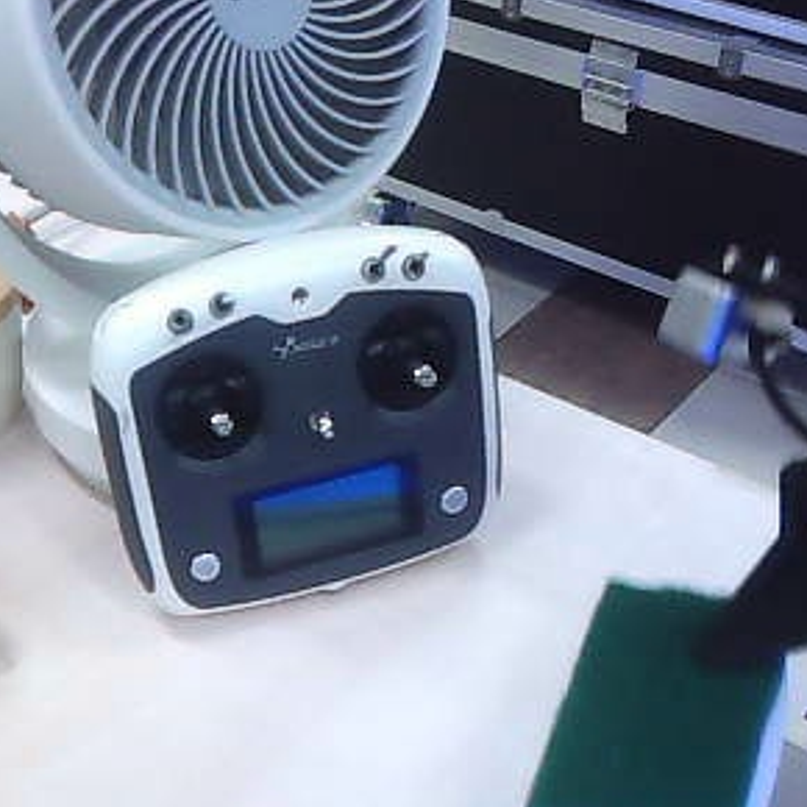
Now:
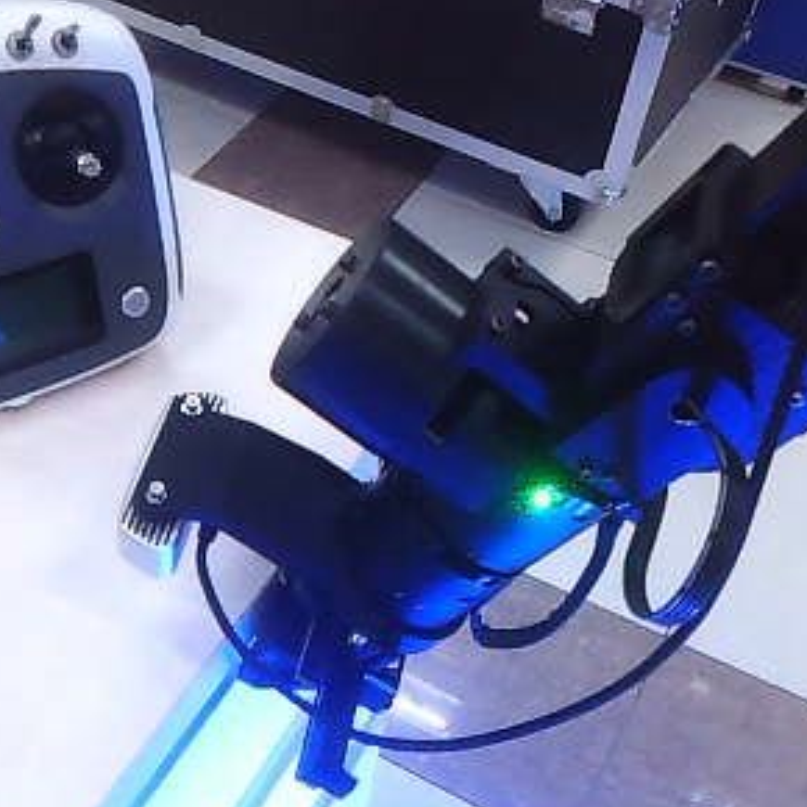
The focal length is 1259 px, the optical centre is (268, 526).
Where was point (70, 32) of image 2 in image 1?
[420, 258]
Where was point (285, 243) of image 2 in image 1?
[598, 443]
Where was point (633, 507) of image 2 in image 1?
moved
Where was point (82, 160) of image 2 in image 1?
[418, 371]
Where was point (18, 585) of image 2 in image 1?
[327, 766]
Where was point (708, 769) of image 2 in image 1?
out of view
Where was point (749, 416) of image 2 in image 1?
moved
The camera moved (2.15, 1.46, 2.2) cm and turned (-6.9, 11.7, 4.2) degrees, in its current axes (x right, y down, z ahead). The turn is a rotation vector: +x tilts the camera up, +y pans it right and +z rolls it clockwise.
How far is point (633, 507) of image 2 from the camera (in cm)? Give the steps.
Match in image 1: it moved, so can't triangulate
Estimated depth ≈ 36.1 cm
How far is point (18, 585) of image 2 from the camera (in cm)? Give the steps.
Match in image 1: (327, 766)
Lens distortion: small
Corrected for the turn = (327, 766) rotated by (6.9, -11.7, -4.2) degrees = (81, 617)
Parallax in x = 81 − 18 = 63 px
Pixels from centre = 81 − 268 = -187 px
Depth = (focal length × move right − pixels from centre × move ahead) ÷ parallax = (1259 × 2.15 − (-187) × 2.2) ÷ 63 = (2706.85 − (-411.4)) ÷ 63 = 3118.25 ÷ 63 = 49.5 cm
